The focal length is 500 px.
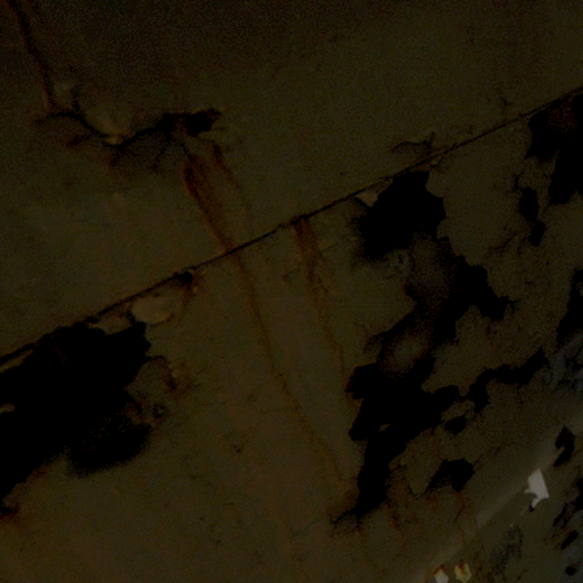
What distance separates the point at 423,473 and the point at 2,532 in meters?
0.79

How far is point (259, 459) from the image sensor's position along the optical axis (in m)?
0.93

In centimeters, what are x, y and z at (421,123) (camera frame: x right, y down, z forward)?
(27, -34, 101)

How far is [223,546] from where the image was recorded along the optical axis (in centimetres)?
91

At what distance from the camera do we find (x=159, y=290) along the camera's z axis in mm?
834

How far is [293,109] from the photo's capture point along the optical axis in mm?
898

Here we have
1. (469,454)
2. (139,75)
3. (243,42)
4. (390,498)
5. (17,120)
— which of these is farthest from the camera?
(469,454)

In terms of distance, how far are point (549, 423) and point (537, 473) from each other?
0.14 meters

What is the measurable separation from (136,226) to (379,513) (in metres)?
0.76

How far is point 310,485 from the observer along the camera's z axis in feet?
3.21

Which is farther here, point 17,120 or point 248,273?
point 248,273

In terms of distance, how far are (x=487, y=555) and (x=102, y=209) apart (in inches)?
47.6

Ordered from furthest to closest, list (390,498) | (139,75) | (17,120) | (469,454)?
(469,454), (390,498), (139,75), (17,120)

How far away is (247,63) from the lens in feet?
2.82

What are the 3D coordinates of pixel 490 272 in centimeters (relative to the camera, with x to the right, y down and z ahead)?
(47, -4, 113)

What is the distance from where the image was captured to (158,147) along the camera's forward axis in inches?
32.2

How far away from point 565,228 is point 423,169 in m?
0.49

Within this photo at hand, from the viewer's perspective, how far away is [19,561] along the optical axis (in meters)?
0.79

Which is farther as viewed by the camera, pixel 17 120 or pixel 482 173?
pixel 482 173

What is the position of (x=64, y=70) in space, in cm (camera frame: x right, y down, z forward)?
(-30, -30, 76)

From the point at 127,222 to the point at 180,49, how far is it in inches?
10.9

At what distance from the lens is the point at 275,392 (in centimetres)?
93
